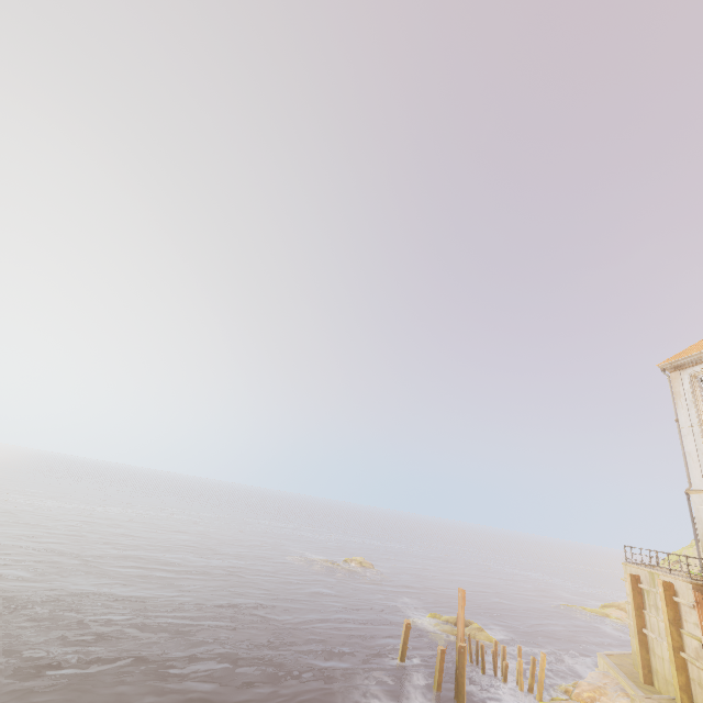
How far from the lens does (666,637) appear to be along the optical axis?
57.9 feet

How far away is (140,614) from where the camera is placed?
2512 cm

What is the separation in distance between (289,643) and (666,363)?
32.7m

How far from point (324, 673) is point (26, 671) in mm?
15142

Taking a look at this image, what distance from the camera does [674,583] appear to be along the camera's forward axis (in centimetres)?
1717

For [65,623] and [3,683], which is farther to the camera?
[65,623]

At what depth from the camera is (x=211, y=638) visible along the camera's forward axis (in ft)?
76.5

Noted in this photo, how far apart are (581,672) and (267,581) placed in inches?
1190

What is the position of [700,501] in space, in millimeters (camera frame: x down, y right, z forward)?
(8931, 20774, 20938)

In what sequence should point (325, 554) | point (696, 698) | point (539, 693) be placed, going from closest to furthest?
point (696, 698) < point (539, 693) < point (325, 554)

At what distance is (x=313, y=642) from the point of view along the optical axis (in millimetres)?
25562

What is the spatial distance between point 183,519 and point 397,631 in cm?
6536

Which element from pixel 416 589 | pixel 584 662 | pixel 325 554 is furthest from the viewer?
pixel 325 554

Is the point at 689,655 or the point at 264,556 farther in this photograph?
the point at 264,556

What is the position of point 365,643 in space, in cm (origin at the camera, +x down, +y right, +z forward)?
(2239, 105, 2698)

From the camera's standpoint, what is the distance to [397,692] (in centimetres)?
2056

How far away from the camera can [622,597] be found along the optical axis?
249 ft

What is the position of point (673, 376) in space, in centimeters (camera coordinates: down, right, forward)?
(170, 2214, 2414)

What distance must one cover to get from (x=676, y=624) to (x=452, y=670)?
15082 millimetres

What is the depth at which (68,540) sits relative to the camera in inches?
1665

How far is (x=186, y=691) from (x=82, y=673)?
16.8 ft

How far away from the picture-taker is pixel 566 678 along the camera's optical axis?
88.3 ft

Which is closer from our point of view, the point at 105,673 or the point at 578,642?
the point at 105,673
